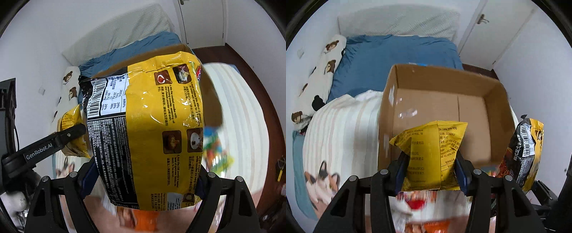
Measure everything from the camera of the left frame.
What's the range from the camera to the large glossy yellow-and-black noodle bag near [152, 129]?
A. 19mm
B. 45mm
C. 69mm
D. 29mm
C
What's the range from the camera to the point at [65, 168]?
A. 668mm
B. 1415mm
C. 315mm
C
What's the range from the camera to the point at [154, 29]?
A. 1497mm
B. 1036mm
B
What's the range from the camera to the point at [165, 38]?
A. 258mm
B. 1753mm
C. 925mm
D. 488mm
C
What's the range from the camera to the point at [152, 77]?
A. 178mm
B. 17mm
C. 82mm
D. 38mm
C
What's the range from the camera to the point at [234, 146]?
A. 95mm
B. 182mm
B
